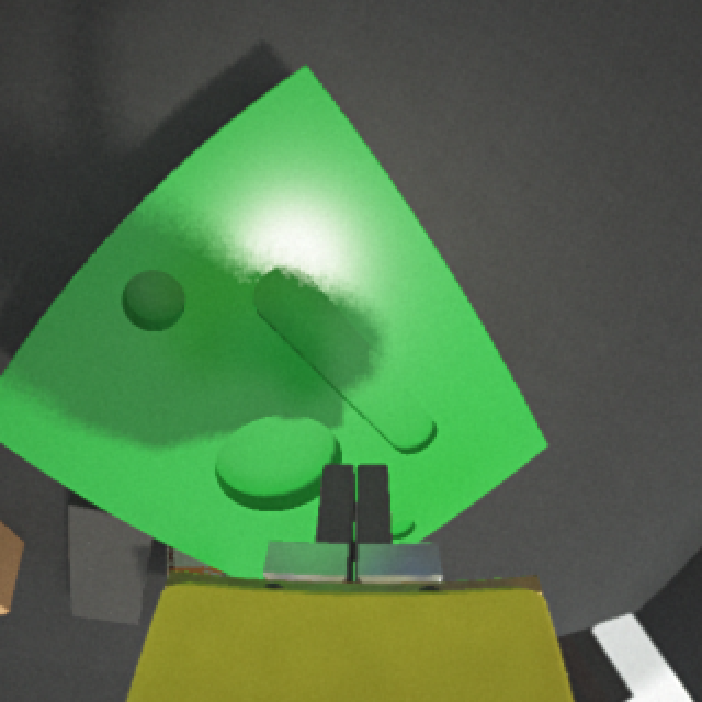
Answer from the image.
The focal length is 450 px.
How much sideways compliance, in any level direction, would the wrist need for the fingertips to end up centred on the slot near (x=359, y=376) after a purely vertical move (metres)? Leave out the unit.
0.023
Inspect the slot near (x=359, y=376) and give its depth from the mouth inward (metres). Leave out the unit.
0.004
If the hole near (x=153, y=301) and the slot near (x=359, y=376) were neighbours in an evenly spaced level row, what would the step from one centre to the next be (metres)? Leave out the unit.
0.074
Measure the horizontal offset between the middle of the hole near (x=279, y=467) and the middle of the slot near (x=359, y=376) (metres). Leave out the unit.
0.048
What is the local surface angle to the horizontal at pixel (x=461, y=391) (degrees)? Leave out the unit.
0
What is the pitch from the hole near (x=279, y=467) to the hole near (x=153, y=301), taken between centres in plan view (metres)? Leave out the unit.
0.080
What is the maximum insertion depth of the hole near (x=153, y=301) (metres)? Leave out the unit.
0.008
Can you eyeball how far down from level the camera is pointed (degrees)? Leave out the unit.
57
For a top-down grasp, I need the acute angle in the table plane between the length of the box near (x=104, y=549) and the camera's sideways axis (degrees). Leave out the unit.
65
